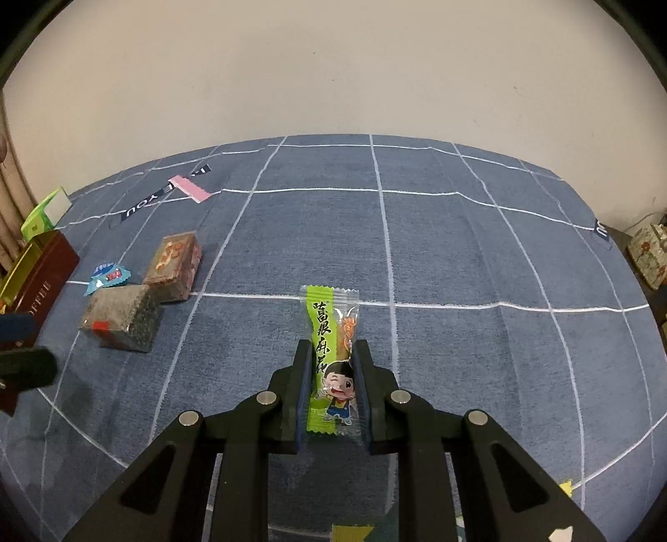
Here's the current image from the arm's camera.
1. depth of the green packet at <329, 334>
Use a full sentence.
In camera coordinates, the green packet at <329, 334> has a depth of 11.9 centimeters.
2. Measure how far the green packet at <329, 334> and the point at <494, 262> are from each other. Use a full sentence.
The green packet at <329, 334> and the point at <494, 262> sit about 13.6 centimeters from each other.
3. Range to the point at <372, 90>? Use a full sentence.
Seen from the camera, the point at <372, 90> lies at a depth of 28.2 centimeters.
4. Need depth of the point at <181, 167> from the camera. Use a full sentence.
Looking through the camera, the point at <181, 167> is about 31.3 centimeters away.
